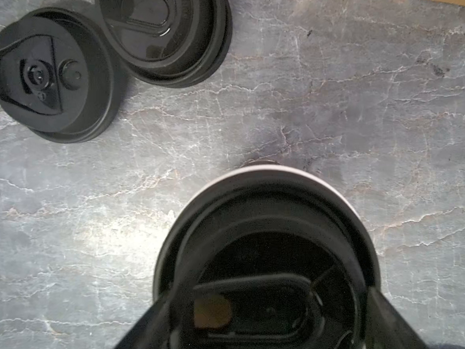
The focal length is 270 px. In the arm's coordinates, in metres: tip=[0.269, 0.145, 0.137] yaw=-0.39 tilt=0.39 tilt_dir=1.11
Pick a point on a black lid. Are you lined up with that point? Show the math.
Black lid: pixel (53, 68)
Spot straight below the gripper: (267, 306)
Gap right in the picture ≈ -0.140 m
Gap up in the picture ≈ 0.098 m
Picture right, in the arm's axes = (cos(yaw), sin(yaw)) = (cos(-0.39), sin(-0.39)) = (0.925, -0.380)
Picture up, in the arm's axes = (-sin(yaw), cos(yaw)) = (0.380, 0.925)
Move = gap right * picture right + gap up * picture up = -0.140 * (0.925, -0.380) + 0.098 * (0.380, 0.925) = (-0.092, 0.144) m
Goal = tip + move = (0.269, 0.145) + (-0.092, 0.144) = (0.177, 0.289) m
Length of the move = sqrt((-0.092)^2 + 0.144^2) = 0.171 m
Lined up (within 0.02 m)? 0.171 >= 0.02, so no
